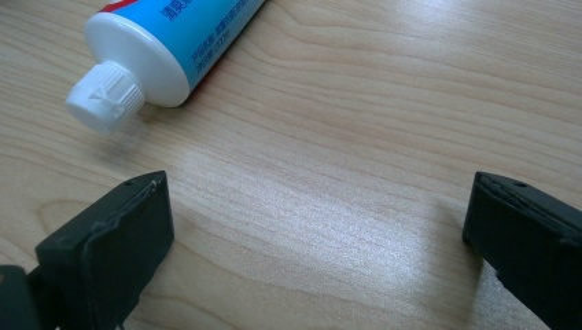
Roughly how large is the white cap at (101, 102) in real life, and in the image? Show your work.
True span ≈ 2.1 cm
Edge pixels: (82, 122), (131, 73)
Apparent span = √((131 − 82)² + (122 − 73)²) = 69 px
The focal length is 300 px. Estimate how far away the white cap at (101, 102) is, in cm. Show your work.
Depth = focal length × true span / apparent span = 300 × 2.1 / 69 = 9.1 cm
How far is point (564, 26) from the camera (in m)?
0.141
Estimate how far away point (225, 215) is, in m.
0.102
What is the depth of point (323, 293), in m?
0.091
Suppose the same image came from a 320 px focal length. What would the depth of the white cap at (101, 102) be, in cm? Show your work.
Depth = focal length × true span / apparent span = 320 × 2.1 / 69 = 9.7 cm
